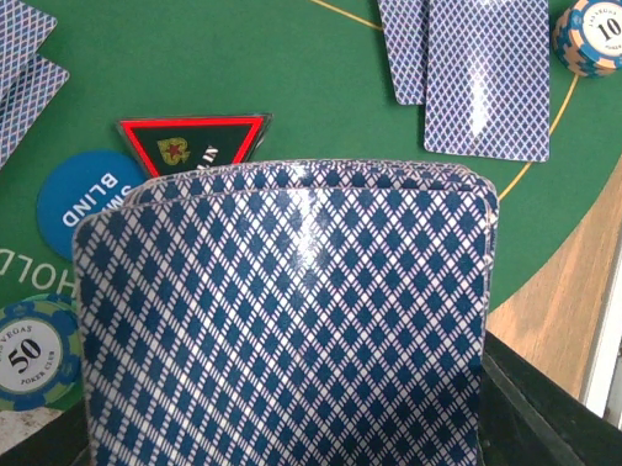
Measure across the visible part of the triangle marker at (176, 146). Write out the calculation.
Real span ~ 5.3 cm
Edge pixels: (132, 148), (257, 143)
Span in pixels = sqrt((257 - 132)**2 + (148 - 143)**2) = 125 px
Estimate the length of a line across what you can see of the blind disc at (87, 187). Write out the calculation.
Real span ~ 4.6 cm
Edge pixels: (42, 236), (119, 153)
Span in pixels = sqrt((119 - 42)**2 + (236 - 153)**2) = 113 px
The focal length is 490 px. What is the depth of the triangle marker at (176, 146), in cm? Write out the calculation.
Depth = focal length * real span / span in pixels = 490 * 5.3 / 125 = 20.8 cm
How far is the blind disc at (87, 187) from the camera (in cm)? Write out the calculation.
Depth = focal length * real span / span in pixels = 490 * 4.6 / 113 = 19.9 cm
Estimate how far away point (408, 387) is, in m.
0.070
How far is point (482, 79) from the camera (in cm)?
23.0
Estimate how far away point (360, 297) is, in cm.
6.8
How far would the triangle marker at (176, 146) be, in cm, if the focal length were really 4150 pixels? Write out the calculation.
Depth = focal length * real span / span in pixels = 4150 * 5.3 / 125 = 176.0 cm
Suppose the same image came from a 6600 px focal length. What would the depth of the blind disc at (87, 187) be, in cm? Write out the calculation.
Depth = focal length * real span / span in pixels = 6600 * 4.6 / 113 = 268.7 cm
